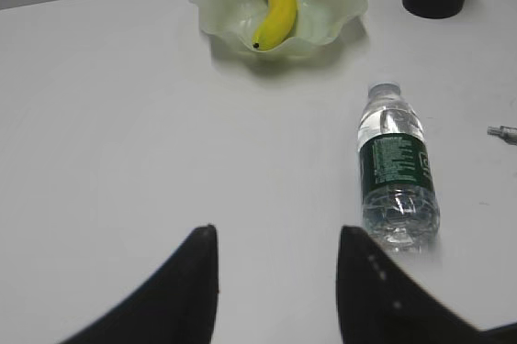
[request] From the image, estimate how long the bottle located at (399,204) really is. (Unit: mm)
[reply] ~159 millimeters
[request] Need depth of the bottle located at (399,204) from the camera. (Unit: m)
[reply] ~0.349 meters
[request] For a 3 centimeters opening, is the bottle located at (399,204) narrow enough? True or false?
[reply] False
